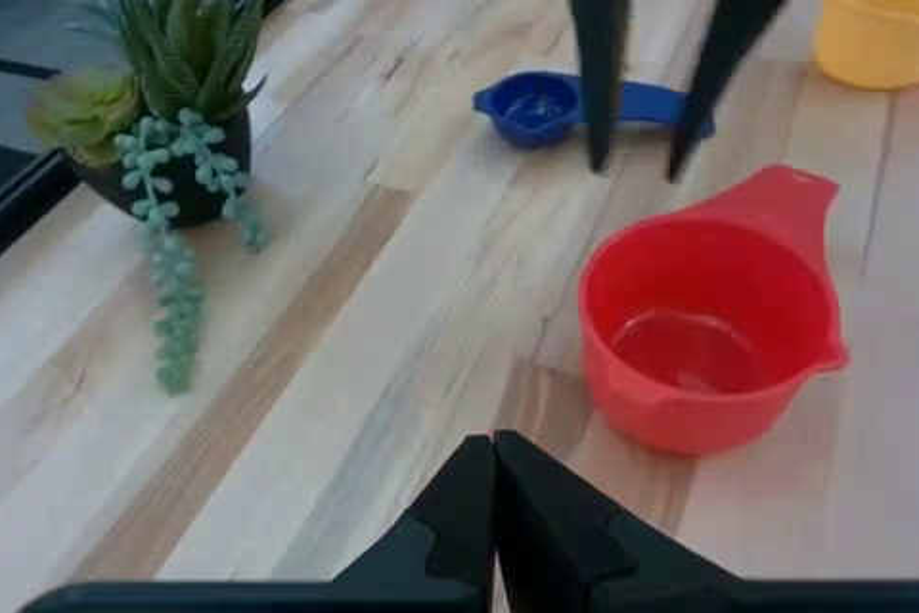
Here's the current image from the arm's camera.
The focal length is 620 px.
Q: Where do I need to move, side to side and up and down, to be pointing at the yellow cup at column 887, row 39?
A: right by 228 millimetres, then up by 99 millimetres
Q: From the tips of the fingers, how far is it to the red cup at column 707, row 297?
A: roughly 189 millimetres
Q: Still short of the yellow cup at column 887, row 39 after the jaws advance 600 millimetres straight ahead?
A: no
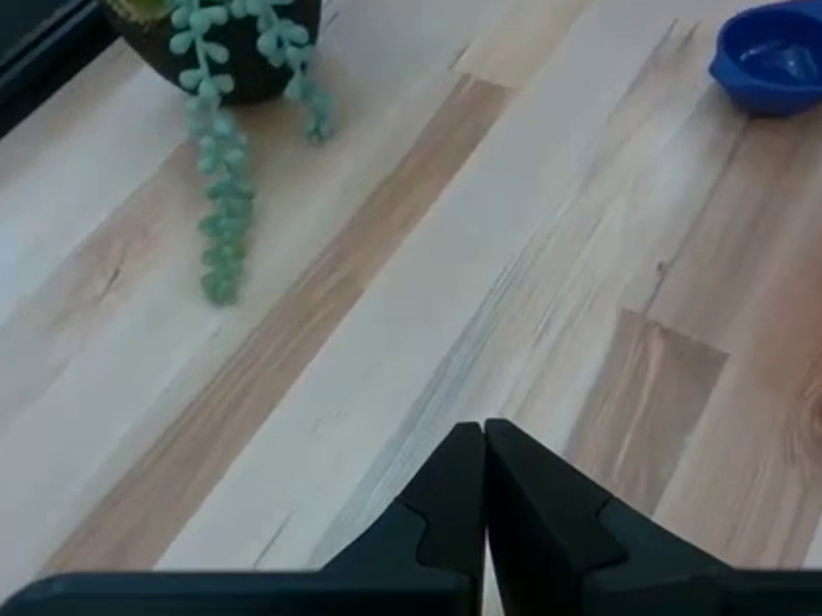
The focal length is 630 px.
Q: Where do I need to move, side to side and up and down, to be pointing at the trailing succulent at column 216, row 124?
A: left by 101 millimetres, then up by 51 millimetres
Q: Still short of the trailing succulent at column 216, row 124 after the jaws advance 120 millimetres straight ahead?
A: yes
